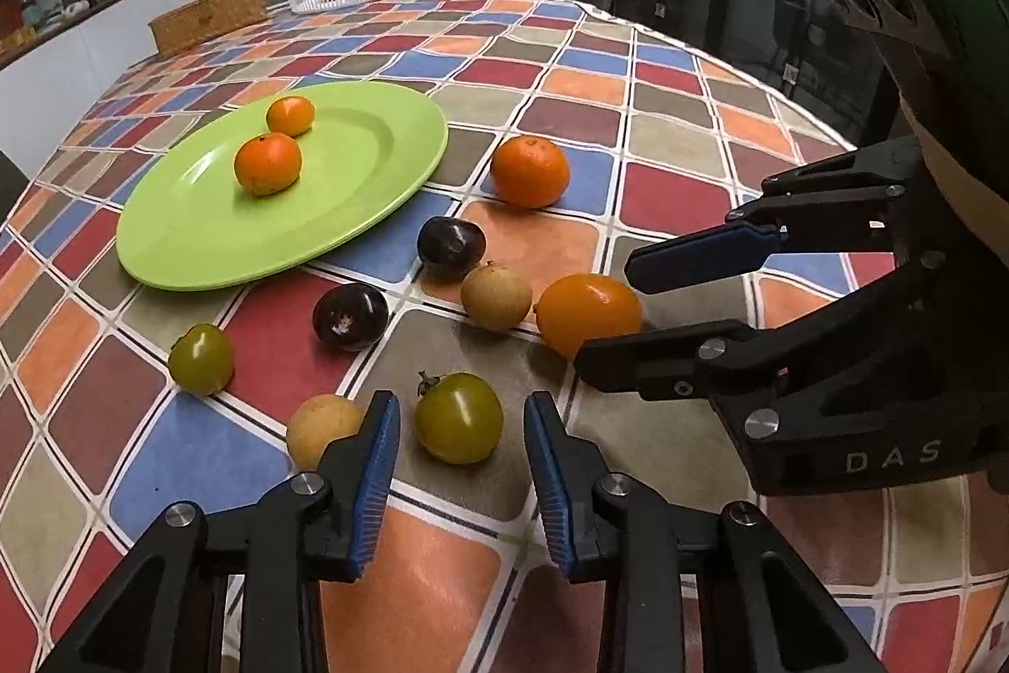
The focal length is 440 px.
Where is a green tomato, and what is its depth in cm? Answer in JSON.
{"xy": [459, 416], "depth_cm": 12.4}
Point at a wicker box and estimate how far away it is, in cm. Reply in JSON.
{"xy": [236, 7], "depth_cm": 66.9}
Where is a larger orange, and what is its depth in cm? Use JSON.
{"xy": [578, 307], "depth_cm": 14.3}
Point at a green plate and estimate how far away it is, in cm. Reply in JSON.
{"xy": [192, 231], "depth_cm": 21.9}
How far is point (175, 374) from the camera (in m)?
0.140
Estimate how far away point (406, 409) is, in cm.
15.0
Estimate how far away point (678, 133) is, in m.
0.276
